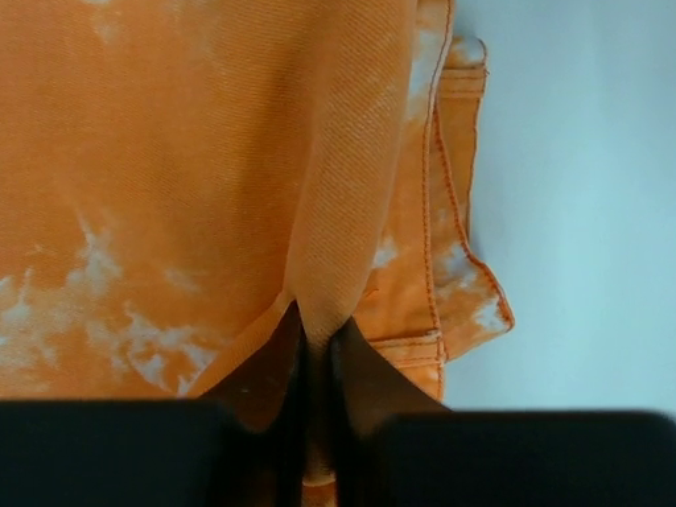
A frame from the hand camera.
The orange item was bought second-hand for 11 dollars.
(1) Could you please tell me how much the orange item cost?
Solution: It cost 11 dollars.
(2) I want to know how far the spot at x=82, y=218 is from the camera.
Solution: 19.6 cm.
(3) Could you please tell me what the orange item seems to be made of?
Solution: It seems to be made of a woven fabric, such as denim or twill.
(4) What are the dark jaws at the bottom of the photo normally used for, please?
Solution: They are normally used for gripping and holding things.
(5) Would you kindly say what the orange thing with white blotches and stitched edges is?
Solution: A stitched garment
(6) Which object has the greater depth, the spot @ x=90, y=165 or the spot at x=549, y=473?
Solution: The spot @ x=90, y=165.
